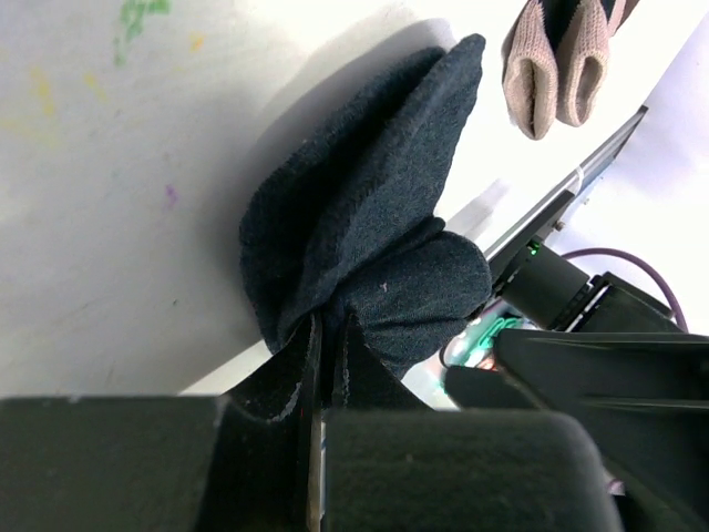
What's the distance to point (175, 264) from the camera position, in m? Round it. Somewhere near 0.09 m.
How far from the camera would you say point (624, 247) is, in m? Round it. Point (624, 247) sits about 0.63 m away.
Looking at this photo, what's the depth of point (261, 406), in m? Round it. 0.07 m, roughly.
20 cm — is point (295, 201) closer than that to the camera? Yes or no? Yes
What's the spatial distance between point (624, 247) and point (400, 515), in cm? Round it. About 72 cm, straight-line.
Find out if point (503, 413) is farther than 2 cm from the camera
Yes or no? Yes
